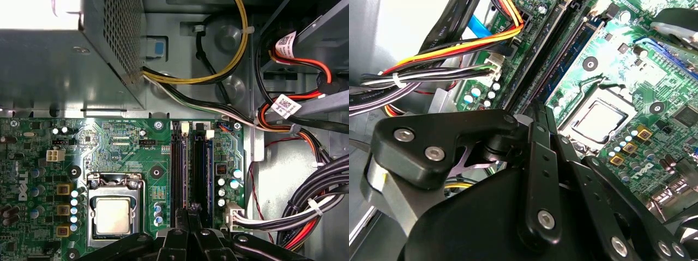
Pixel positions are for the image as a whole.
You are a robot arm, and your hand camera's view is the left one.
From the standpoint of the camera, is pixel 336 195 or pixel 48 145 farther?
pixel 48 145

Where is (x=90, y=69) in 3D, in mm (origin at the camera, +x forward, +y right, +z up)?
(92, -36, 27)

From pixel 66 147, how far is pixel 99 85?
0.350 feet

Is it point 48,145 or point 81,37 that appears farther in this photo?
point 48,145

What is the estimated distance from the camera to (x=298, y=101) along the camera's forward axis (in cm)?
15.3

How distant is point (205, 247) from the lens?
92mm

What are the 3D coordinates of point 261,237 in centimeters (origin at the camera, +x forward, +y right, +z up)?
(20.5, 8.3, -10.1)

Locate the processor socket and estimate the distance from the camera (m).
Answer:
(112,214), 0.190 m

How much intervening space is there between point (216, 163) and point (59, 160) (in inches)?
5.51

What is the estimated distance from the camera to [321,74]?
0.135 m

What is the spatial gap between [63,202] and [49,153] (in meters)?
0.046

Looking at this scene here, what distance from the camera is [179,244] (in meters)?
0.094

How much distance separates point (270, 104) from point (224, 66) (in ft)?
0.279

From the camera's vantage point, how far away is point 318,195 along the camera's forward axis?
15.1 cm

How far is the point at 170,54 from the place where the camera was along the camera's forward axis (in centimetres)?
21.5

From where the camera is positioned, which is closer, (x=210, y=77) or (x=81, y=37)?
(x=81, y=37)

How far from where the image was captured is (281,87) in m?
0.209

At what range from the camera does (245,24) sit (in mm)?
154
